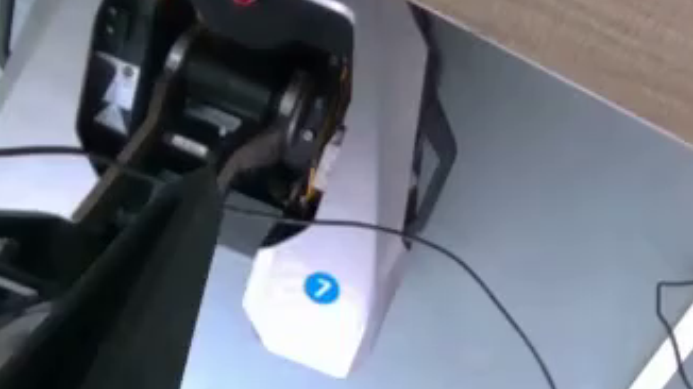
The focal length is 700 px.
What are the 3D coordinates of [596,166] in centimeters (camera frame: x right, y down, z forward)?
(40.5, -4.6, 108.5)

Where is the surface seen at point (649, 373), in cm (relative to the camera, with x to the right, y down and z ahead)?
(55.0, 32.4, 118.9)

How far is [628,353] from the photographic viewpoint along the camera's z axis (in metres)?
1.181

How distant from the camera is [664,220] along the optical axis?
1089mm

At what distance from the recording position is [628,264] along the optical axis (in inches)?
44.23

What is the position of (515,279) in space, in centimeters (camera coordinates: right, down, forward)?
(29.4, 14.7, 117.2)

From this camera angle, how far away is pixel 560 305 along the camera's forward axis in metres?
1.173

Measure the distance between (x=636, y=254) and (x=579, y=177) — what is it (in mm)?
170

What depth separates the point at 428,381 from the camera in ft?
4.237

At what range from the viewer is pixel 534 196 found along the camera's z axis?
1.118 m

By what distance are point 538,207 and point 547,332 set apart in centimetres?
24.0

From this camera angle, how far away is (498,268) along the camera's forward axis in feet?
3.848

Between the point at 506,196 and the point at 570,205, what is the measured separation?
0.106 metres

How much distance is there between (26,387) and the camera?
0.084 metres

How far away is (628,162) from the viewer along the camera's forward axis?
3.523 feet
